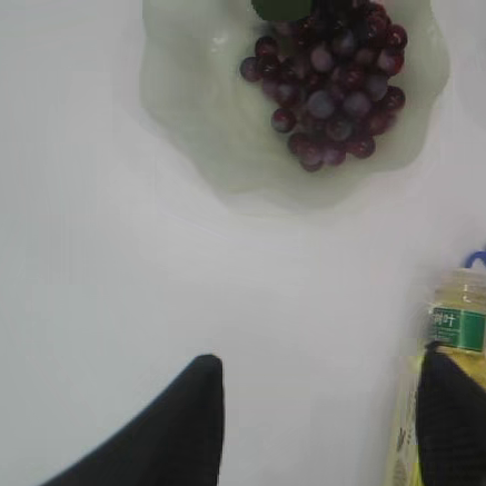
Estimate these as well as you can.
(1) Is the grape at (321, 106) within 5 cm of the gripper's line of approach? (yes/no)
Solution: yes
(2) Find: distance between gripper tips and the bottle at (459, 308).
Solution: 29.4 cm
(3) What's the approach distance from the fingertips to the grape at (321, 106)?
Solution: 28.2 cm
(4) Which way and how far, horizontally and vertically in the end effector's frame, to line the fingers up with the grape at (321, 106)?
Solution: right 0.3 cm, up 3.0 cm
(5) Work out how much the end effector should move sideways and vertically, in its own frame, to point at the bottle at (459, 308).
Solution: right 10.4 cm, down 10.9 cm
